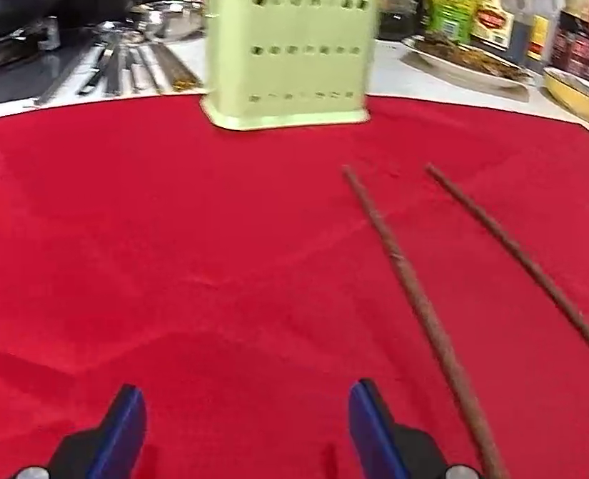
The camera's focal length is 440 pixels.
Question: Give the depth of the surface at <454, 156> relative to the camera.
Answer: 36.1 cm

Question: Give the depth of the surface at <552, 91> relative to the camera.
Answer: 62.4 cm

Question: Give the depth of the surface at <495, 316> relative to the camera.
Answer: 21.5 cm

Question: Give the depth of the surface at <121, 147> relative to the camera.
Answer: 31.8 cm

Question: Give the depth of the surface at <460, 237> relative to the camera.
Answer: 26.6 cm

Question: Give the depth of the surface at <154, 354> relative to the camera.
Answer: 17.4 cm

